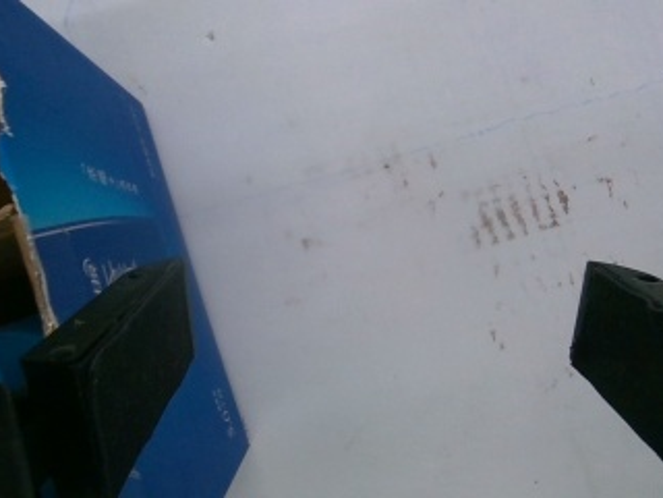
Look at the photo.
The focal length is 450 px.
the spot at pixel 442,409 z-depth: 0.310 m
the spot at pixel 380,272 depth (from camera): 0.309 m
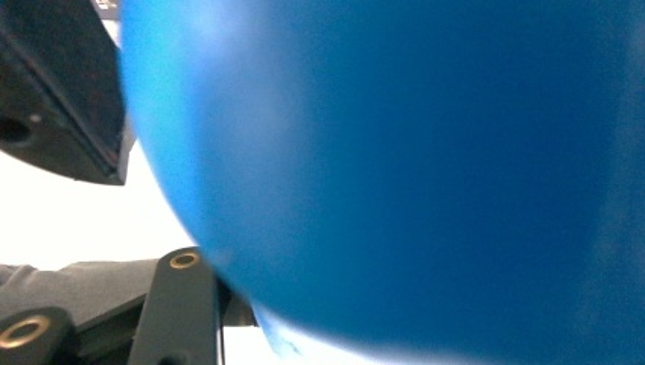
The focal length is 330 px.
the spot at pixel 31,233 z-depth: 1.064 m
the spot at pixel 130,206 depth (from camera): 1.144 m
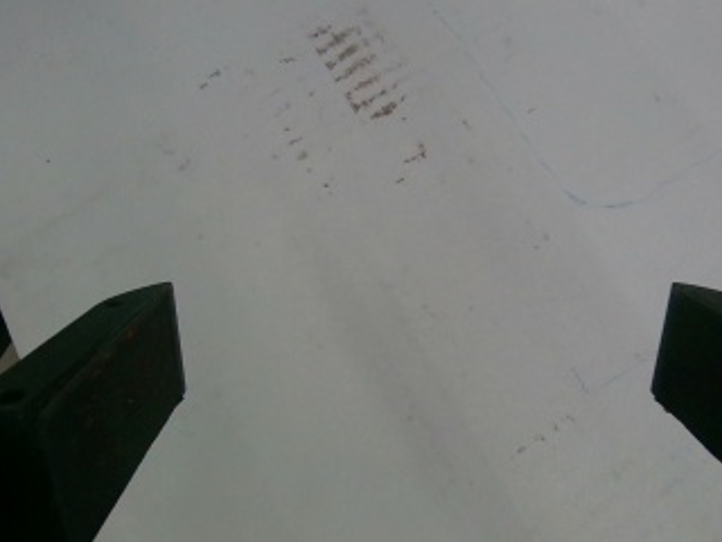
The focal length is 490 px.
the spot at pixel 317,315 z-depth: 0.261 m
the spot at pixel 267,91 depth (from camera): 0.291 m
